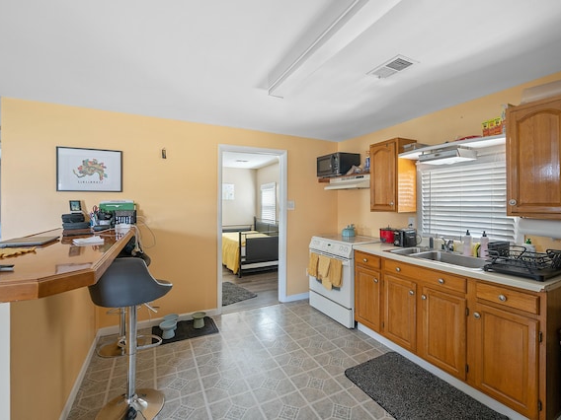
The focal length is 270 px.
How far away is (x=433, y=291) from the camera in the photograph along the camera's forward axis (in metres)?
2.21

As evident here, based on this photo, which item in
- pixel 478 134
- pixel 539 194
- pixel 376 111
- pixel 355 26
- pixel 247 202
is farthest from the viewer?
pixel 247 202

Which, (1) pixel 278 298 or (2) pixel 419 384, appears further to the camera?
(1) pixel 278 298

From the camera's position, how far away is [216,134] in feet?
11.7

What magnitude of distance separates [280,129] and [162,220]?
76.6 inches

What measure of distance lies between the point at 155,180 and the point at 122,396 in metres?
2.14

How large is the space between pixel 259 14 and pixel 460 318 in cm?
248

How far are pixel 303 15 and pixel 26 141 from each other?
297 centimetres

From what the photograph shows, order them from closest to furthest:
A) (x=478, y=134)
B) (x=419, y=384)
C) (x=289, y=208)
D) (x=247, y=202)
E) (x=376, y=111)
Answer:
1. (x=419, y=384)
2. (x=478, y=134)
3. (x=376, y=111)
4. (x=289, y=208)
5. (x=247, y=202)

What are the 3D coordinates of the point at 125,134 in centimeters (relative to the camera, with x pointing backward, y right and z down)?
(-315, -174, -86)

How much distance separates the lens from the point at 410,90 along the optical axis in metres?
2.39

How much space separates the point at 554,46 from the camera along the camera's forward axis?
1.68 m

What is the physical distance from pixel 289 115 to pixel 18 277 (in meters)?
2.82

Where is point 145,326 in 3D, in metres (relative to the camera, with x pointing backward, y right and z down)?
(-3.25, -1.57, 1.37)

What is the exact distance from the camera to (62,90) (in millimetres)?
2550

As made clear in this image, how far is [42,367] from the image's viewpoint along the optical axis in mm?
1522

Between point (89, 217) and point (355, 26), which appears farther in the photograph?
point (89, 217)

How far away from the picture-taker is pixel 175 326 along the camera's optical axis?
2997 millimetres

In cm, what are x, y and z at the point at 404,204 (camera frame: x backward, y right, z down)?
(-303, 142, -6)

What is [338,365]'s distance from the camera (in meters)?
2.43

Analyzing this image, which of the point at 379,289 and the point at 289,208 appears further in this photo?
the point at 289,208

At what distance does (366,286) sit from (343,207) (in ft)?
5.49

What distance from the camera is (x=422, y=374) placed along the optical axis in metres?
2.26
